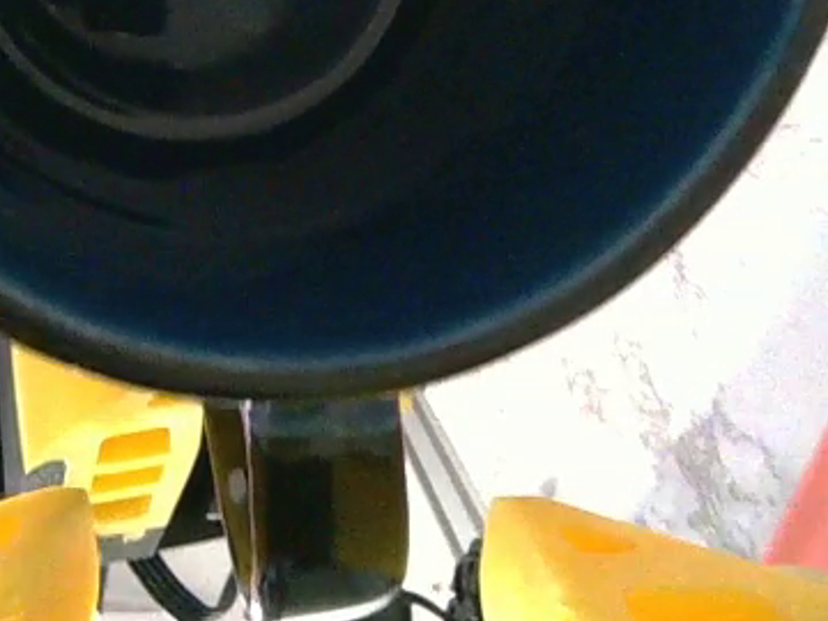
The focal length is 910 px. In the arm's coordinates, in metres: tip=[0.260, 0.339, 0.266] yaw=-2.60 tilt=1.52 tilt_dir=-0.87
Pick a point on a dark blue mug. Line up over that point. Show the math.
Dark blue mug: pixel (272, 12)
Where the gripper would land: right of the image
Gap right in the image ≈ 0.029 m (measured in the arm's xy plane; from this camera angle, the point appears left of the landing spot)
Gap up in the image ≈ 0.058 m
Image right, in the arm's axes = (cos(yaw), sin(yaw)) = (cos(-2.60), sin(-2.60)) = (-0.857, -0.516)
Image up, in the arm's axes = (-sin(yaw), cos(yaw)) = (0.516, -0.857)
Move = gap right × image right + gap up × image up = 0.029 × (-0.857, -0.516) + 0.058 × (0.516, -0.857) = (0.005, -0.065) m
Target = tip + move = (0.260, 0.339) + (0.005, -0.065) = (0.265, 0.274) m
Length of the move = √(0.005² + (-0.065)²) = 0.065 m
Already lined up (within 0.02 m)? 0.065 ≥ 0.02, so no
